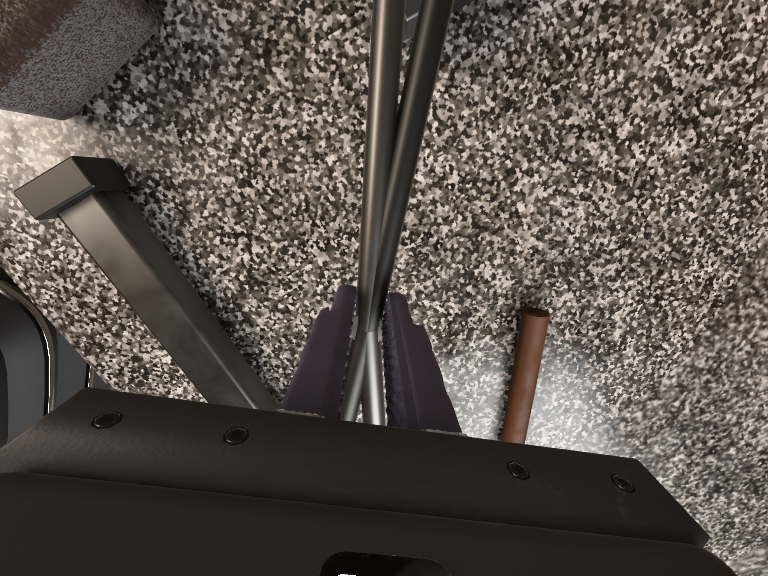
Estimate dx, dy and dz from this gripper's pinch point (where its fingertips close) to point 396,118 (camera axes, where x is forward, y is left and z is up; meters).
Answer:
(-0.031, -0.016, 0.101)

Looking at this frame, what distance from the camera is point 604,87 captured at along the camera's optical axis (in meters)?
0.330

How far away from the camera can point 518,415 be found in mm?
417

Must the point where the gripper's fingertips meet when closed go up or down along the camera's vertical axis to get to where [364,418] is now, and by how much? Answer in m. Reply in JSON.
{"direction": "down", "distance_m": 0.079}

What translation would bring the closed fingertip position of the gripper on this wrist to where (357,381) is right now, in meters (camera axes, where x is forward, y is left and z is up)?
(0.010, 0.008, -0.049)

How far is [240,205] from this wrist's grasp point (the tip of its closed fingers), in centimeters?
22.9

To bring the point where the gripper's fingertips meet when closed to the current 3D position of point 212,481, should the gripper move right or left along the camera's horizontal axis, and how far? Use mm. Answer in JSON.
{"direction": "left", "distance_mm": 20}

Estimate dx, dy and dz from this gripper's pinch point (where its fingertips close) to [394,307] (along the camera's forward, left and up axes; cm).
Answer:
(-2.7, -1.5, 0.1)

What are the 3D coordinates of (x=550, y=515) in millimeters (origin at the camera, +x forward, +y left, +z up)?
(62, -31, -42)

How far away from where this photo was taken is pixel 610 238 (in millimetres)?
378

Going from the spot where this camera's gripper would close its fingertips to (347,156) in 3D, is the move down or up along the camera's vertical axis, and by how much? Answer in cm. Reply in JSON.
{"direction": "up", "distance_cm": 14.7}

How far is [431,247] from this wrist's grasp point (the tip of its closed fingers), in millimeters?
188

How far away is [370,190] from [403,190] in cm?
1.8

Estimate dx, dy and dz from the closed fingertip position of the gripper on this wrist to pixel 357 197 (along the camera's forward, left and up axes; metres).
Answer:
(0.149, 0.019, 0.108)

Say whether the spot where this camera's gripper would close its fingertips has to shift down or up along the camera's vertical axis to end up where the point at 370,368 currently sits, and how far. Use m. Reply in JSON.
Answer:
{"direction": "down", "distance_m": 0.040}

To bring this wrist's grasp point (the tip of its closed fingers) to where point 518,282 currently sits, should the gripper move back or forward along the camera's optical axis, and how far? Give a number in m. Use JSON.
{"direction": "forward", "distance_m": 0.184}

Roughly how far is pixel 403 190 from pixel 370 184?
0.018 m

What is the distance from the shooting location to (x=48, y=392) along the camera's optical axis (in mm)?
532

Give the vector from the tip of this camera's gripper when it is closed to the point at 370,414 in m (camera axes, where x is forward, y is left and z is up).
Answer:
(0.019, 0.000, -0.074)

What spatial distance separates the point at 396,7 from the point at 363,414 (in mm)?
233
